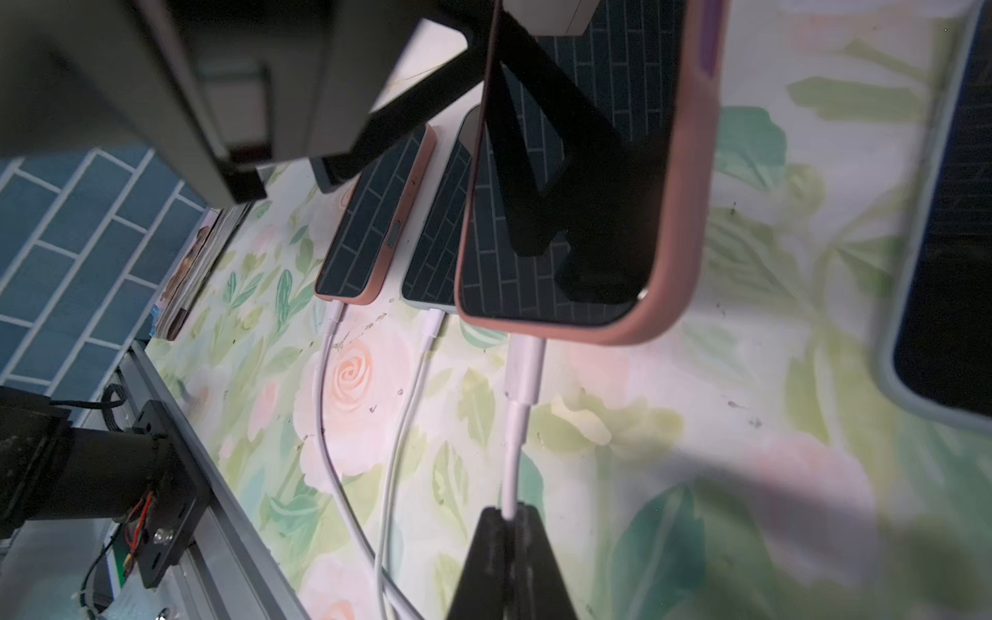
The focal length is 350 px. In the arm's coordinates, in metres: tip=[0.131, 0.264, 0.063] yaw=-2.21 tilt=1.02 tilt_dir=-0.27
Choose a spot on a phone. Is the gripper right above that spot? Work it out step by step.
Phone: pixel (367, 237)
Where the gripper would land: (574, 516)
Error right in the image: about -0.142 m
Error up in the image: about 0.173 m
Image right, in the arm's axes = (cos(yaw), sin(yaw)) = (cos(-2.21), sin(-2.21)) = (-0.597, -0.803)
Image up, in the arm's axes = (-sin(yaw), cos(yaw)) = (0.803, -0.597)
Move = error right * image right + error up * image up = -0.142 * (-0.597, -0.803) + 0.173 * (0.803, -0.597) = (0.224, 0.011) m
New position = tip + move = (0.131, 0.264) + (0.224, 0.011) = (0.355, 0.275) m
Distance to move = sqrt(0.224^2 + 0.011^2) = 0.224 m
Lined up (within 0.02 m)? 0.224 >= 0.02, so no
